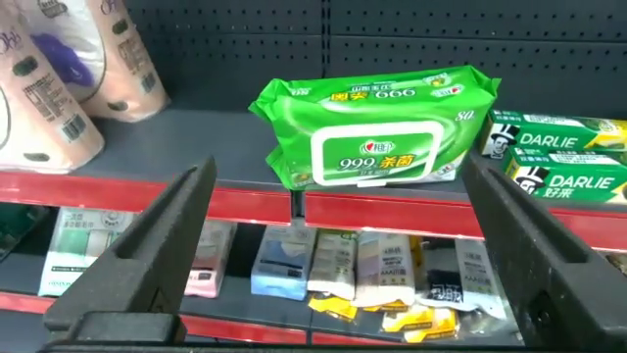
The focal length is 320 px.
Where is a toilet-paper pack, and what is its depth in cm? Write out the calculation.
Pixel: (281, 265)
Edge pixels: (257, 254), (310, 263)
Size in the image = √((310 − 257)² + (263 − 254)²) = 54 px
Real size ≈ 11.9 cm
Depth = focal length × real size ÷ size in the image = 320 × 11.9 ÷ 54 = 70.5 cm
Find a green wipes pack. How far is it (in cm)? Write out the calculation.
Pixel: (375, 130)
Edge pixels: (276, 136), (482, 121)
Size in the image = √((482 − 276)² + (136 − 121)²) = 207 px
Real size ≈ 18.9 cm
Depth = focal length × real size ÷ size in the image = 320 × 18.9 ÷ 207 = 29.2 cm
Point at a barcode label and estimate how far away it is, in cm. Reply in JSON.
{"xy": [72, 127], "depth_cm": 35.7}
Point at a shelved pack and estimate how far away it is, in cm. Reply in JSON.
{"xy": [83, 32], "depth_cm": 34.9}
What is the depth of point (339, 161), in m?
0.301
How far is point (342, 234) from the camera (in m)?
0.784
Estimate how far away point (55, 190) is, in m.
0.387
